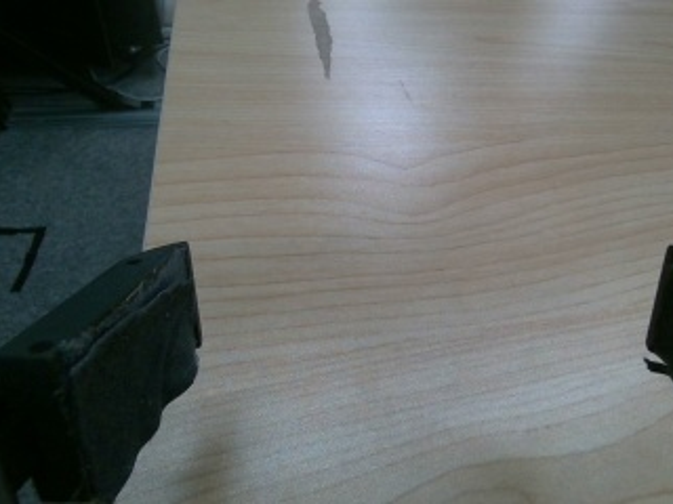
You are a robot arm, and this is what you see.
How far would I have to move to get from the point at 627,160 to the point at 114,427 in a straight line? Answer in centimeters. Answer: about 21 centimeters
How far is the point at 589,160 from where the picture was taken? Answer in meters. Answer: about 0.19 meters
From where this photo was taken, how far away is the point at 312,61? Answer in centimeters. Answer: about 22 centimeters
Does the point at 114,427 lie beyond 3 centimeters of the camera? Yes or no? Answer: yes
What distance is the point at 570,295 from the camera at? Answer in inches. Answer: about 6 inches
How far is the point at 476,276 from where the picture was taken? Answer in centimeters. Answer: about 14 centimeters
